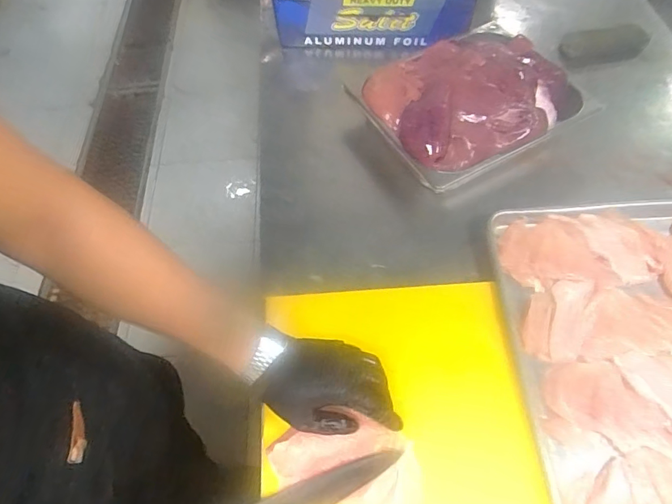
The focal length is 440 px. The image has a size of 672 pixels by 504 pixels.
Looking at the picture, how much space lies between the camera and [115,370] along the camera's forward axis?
600 mm

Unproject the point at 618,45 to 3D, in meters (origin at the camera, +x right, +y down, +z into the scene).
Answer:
(0.543, -0.398, 0.850)

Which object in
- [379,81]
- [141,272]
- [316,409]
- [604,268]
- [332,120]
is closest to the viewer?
[141,272]

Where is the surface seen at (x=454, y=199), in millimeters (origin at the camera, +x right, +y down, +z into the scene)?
(184, -82, 689)

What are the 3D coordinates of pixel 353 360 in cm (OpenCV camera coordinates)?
(1.9, 11.7, 47.8)

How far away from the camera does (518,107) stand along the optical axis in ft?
2.120

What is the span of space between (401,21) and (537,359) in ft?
2.075

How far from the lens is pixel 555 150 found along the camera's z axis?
0.715 meters

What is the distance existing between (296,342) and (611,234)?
0.467 metres

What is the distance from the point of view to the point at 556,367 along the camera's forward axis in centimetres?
53.1

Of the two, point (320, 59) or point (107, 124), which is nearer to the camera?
point (320, 59)

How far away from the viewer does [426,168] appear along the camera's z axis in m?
0.626

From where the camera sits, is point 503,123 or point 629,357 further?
point 503,123

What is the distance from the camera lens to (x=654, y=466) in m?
0.471

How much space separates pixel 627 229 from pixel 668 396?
0.233 m

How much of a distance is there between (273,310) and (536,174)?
47.0 cm

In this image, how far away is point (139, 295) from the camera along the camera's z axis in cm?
40.0

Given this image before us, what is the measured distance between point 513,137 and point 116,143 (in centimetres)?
177.0

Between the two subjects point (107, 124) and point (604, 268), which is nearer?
point (604, 268)

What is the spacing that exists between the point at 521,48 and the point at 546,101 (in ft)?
0.424

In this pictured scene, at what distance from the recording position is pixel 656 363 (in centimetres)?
53.3

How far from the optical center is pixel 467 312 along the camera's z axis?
562 millimetres

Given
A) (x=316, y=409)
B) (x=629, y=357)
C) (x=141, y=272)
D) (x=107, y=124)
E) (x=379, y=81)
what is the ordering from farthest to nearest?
(x=107, y=124), (x=379, y=81), (x=629, y=357), (x=316, y=409), (x=141, y=272)
